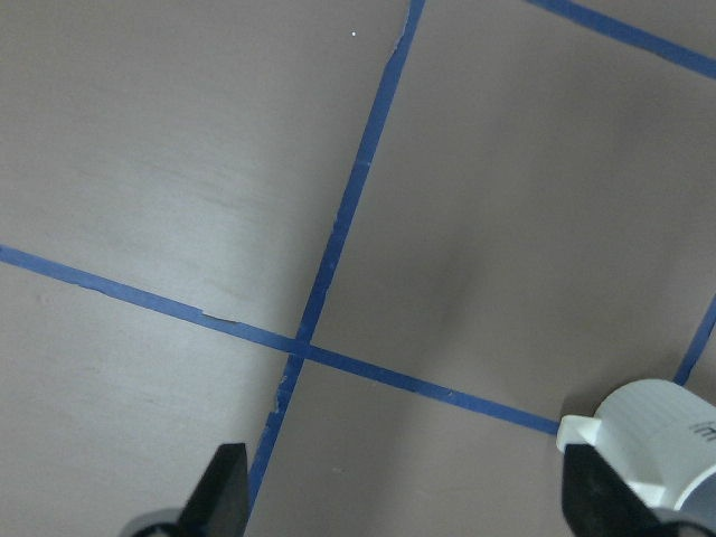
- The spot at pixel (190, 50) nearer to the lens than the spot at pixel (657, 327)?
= yes
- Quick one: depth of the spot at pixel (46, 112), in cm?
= 31.3
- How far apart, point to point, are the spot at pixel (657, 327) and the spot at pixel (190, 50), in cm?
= 35.0
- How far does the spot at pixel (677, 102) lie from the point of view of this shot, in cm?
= 32.0
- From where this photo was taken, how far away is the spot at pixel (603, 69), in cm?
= 31.4
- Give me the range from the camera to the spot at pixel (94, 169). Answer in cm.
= 32.2
